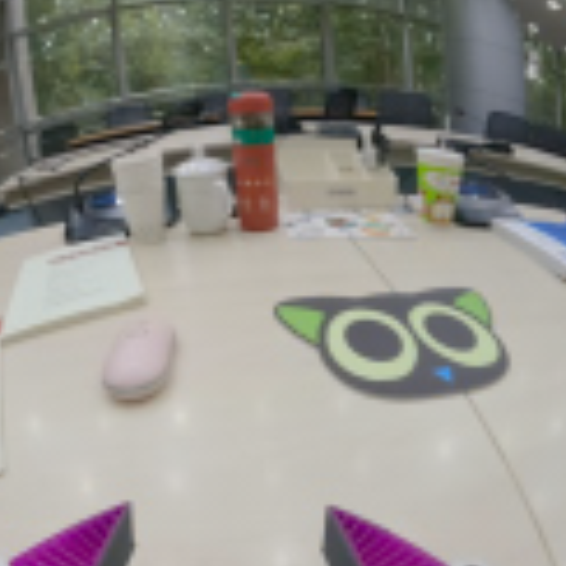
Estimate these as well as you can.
Between the surface at [415, 456] and the surface at [396, 104], what's closest to the camera?
(a) the surface at [415, 456]
(b) the surface at [396, 104]
Answer: (a) the surface at [415, 456]
Could you estimate how far the surface at [280, 127] is from the camera?
(a) 108.2 cm
(b) 308.3 cm
(c) 182.6 cm
Answer: (c) 182.6 cm
dist the surface at [415, 456] to the surface at [396, 104]?
(a) 344.2 cm
(b) 211.4 cm
Answer: (a) 344.2 cm
